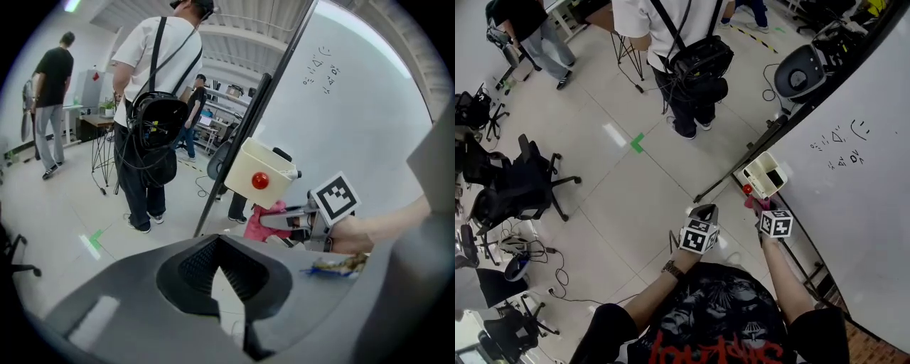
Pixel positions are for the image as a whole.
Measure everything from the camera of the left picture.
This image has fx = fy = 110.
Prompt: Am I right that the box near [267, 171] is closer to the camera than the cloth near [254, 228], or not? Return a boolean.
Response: True

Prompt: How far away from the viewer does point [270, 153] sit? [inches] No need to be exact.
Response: The camera is 8 in from point [270, 153].

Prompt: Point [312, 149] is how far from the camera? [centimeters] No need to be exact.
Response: It's roughly 22 cm from the lens.

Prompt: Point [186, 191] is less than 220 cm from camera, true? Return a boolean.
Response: True

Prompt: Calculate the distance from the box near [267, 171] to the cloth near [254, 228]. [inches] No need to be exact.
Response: About 6 in, straight-line.

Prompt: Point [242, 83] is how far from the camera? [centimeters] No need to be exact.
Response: The depth is 244 cm.

